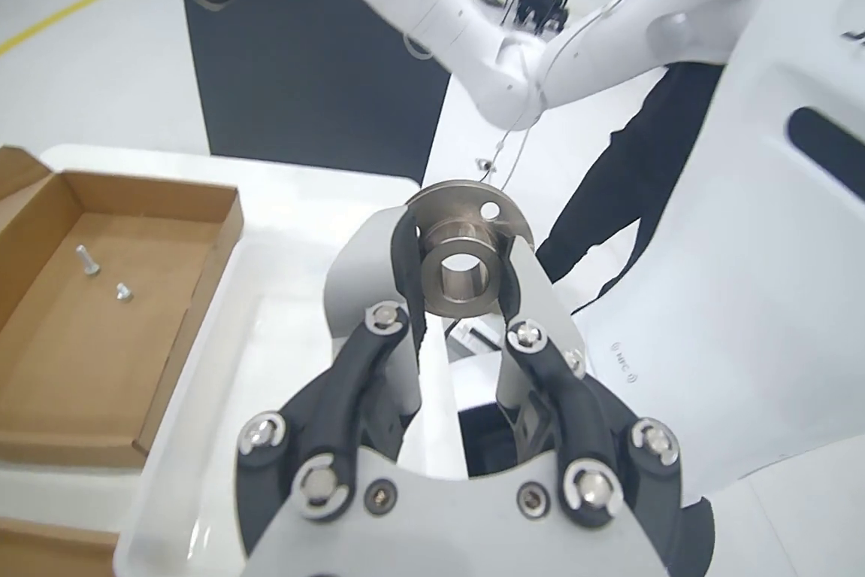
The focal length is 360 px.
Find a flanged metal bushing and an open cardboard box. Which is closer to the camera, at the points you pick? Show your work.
Flanged metal bushing: pixel (470, 204), depth ≈ 13.5 cm
Open cardboard box: pixel (71, 364), depth ≈ 33.3 cm
Comparison: 13.5 < 33.3
Answer: flanged metal bushing
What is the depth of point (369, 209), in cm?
60.9
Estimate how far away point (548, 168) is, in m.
2.490
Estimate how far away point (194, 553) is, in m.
0.269
